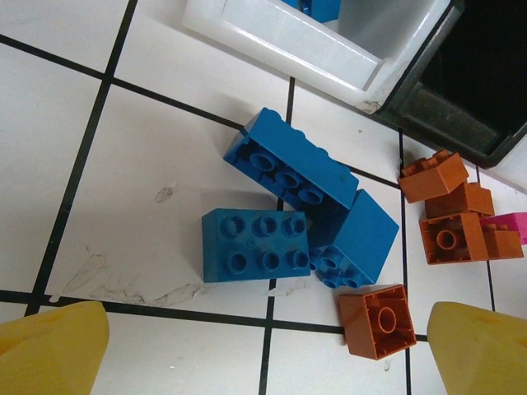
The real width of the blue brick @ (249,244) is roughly 3.1 centimetres.
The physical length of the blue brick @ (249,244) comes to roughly 4.9 centimetres.
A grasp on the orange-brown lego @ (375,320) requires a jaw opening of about 3.6 centimetres.
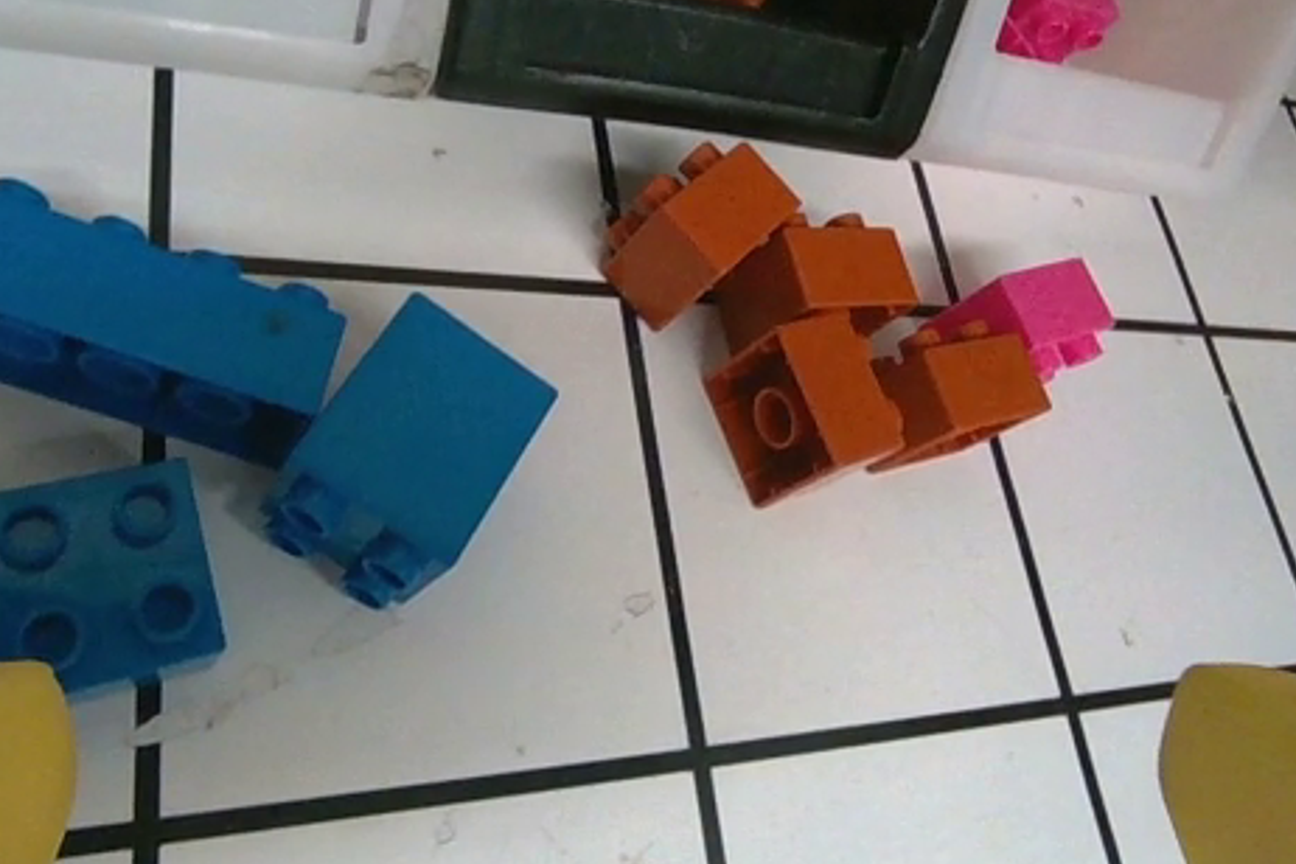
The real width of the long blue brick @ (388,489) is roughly 3.1 centimetres.
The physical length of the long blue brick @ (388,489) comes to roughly 4.6 centimetres.
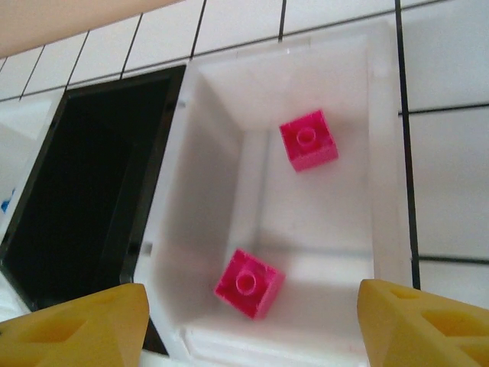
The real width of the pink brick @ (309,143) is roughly 3.1 centimetres.
